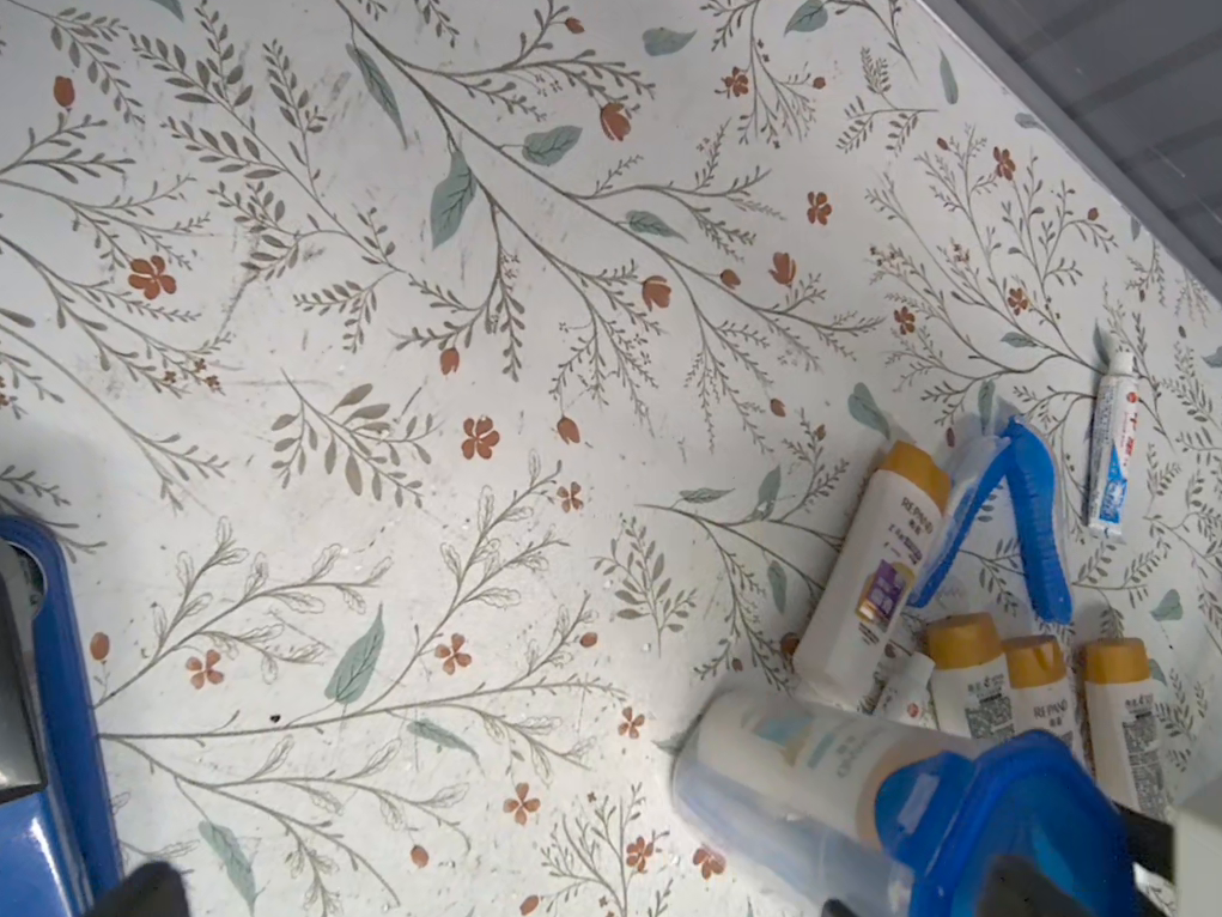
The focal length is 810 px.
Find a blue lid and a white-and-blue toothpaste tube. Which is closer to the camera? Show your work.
Blue lid: pixel (1017, 803), depth: about 21.4 cm
White-and-blue toothpaste tube: pixel (1120, 389), depth: about 46.6 cm
Depths: 21.4 < 46.6
Closer to the camera: blue lid
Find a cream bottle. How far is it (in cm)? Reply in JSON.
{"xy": [898, 518], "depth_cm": 37.5}
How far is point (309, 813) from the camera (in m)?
0.283
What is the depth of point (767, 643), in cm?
36.8
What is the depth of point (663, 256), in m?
0.364
